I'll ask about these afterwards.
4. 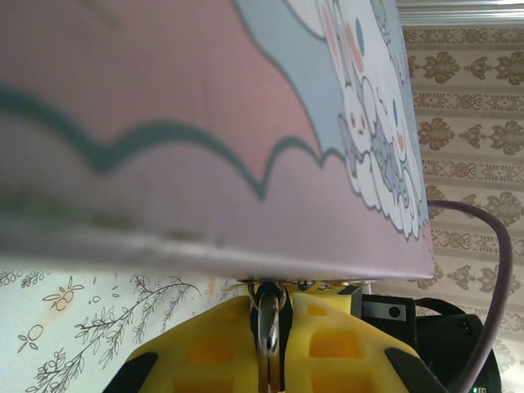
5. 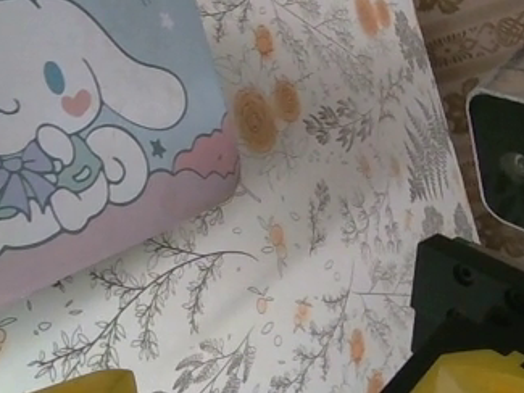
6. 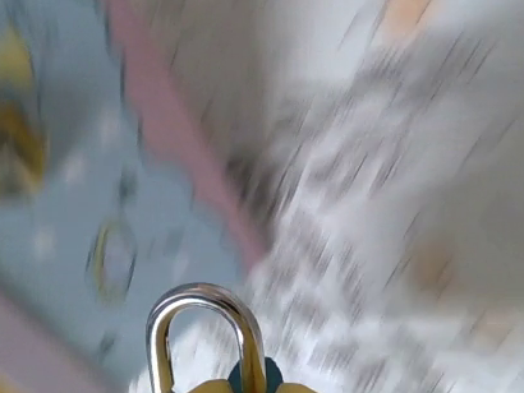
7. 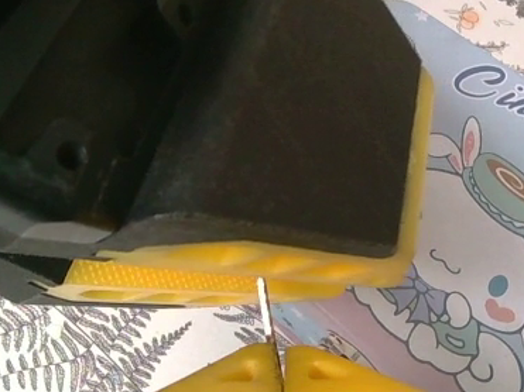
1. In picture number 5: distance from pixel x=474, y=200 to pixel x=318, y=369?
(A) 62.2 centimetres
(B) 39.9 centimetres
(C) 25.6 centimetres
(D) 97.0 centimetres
B
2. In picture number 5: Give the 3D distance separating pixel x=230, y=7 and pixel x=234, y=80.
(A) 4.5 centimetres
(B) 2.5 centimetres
A
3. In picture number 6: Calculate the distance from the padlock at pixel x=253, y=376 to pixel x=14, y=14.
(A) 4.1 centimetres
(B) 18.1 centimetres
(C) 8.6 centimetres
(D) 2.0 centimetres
C
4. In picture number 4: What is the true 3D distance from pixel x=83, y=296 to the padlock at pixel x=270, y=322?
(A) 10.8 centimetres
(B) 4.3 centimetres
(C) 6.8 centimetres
A
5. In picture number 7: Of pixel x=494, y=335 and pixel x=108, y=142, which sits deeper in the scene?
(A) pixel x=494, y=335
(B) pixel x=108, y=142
A
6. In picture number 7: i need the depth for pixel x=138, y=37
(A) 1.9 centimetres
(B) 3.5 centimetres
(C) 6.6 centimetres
C
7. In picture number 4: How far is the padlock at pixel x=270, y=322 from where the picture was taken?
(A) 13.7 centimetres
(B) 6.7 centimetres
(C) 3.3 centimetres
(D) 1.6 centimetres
B
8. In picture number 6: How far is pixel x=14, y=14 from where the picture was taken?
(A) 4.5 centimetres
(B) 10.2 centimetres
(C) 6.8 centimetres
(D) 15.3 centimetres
B
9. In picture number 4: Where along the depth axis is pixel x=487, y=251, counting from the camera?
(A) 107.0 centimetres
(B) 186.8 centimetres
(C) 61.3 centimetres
C
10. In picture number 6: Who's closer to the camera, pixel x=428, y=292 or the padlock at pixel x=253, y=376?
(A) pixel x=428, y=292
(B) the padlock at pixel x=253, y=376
B
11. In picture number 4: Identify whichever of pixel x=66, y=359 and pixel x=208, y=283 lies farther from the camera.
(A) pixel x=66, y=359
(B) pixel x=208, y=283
B
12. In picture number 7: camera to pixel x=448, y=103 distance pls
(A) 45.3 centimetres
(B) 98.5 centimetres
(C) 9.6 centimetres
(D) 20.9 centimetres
D
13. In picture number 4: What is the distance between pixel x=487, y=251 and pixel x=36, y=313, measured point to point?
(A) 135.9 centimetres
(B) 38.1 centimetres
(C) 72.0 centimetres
C
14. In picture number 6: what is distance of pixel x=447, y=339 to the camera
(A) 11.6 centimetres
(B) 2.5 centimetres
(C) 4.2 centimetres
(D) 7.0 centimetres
A
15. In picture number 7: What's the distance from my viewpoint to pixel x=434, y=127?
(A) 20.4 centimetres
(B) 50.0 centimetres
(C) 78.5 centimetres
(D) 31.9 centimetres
A
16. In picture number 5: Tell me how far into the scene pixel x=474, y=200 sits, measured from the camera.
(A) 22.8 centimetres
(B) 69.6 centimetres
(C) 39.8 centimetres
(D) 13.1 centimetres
B
